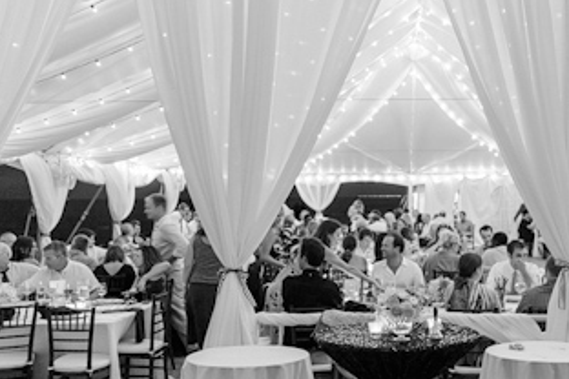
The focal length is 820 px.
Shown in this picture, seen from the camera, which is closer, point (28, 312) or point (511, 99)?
point (511, 99)

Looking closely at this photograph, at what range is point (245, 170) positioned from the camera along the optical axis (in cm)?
449

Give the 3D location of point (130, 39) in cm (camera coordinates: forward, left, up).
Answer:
(716, 129, 128)

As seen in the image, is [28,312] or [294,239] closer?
[28,312]

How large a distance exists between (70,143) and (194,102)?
8.12 metres

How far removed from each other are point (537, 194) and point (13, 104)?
295cm

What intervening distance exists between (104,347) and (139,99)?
13.3 feet

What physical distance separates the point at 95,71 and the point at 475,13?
15.0ft

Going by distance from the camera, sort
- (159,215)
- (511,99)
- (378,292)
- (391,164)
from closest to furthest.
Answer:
(511,99) < (378,292) < (159,215) < (391,164)

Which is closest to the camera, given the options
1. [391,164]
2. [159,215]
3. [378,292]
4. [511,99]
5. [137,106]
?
[511,99]

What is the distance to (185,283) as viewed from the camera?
7183 millimetres

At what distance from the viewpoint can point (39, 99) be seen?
8316 millimetres

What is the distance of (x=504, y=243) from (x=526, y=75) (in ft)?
14.6

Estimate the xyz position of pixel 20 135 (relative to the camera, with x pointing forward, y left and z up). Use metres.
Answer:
(9.65, 2.93, 0.61)

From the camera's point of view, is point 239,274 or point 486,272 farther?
point 486,272

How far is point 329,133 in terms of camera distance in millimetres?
14111

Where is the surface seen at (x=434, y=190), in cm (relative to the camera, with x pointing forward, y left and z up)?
(1847, -343, -2)

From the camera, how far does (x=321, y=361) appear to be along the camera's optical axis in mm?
5598

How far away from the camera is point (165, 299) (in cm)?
660

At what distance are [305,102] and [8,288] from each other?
3.46m

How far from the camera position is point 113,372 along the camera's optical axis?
5933 mm

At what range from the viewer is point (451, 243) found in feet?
22.8

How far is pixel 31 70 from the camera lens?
15.7 feet
